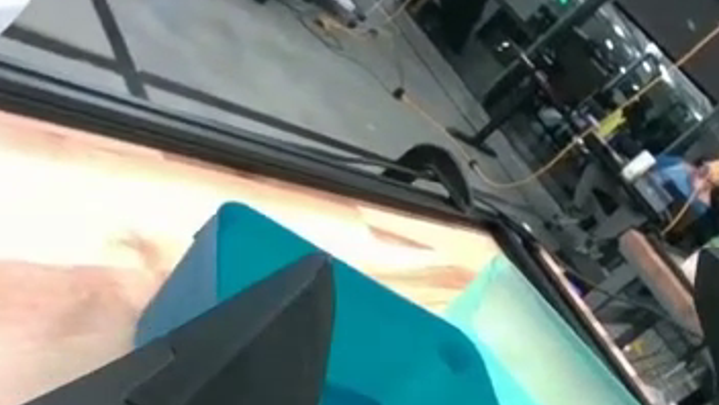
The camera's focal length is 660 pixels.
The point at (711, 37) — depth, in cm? 418.5 cm.
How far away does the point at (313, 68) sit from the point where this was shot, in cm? I'd say 367.6 cm.
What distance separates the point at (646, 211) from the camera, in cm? Its depth is about 414.1 cm.
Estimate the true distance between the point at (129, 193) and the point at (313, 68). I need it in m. I get 3.373 m.
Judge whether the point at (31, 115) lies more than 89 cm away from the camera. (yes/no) No
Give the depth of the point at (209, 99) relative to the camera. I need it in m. Close to 2.558 m.
